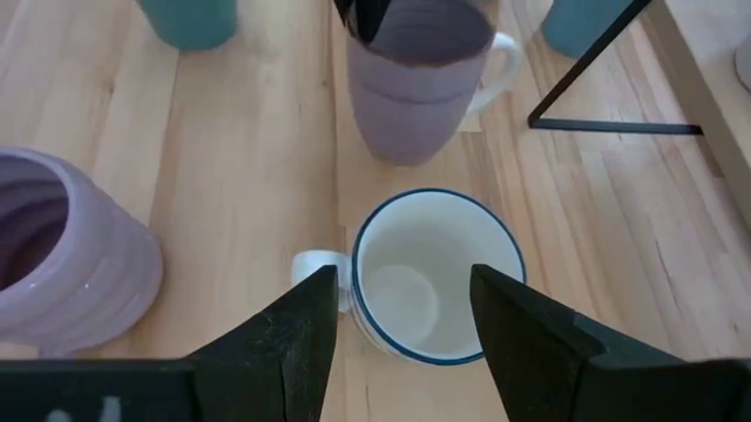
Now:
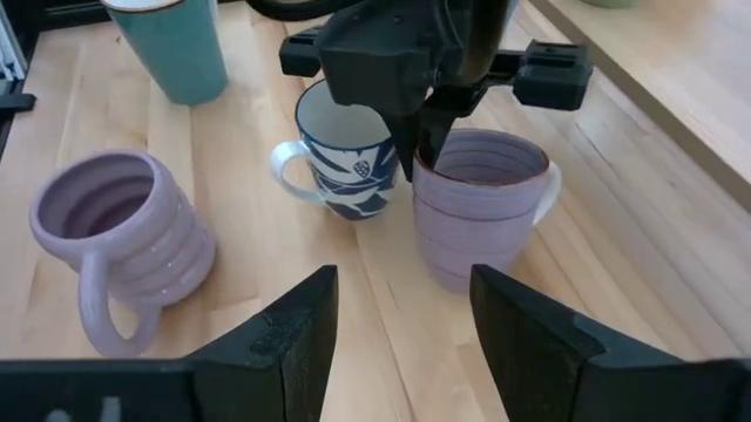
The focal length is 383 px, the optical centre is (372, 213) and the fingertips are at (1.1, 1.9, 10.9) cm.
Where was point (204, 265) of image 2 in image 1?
[149, 293]
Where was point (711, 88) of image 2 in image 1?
out of view
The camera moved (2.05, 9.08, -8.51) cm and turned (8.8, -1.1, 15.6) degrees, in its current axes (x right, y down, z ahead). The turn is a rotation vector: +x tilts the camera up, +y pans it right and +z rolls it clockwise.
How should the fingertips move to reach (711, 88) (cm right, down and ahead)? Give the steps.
Same point in image 1: out of view, so can't triangulate
Depth by eye ≈ 24.1 cm
Right of the camera ≈ 21.6 cm
Down from the camera ≈ -8.0 cm
Offset = (right, down, depth) − fingertips = (21.6, -8.0, 24.1) − (1.1, 1.9, 10.9) = (20.5, -9.9, 13.2) cm
If I closed now, would that point be between the fingertips? no
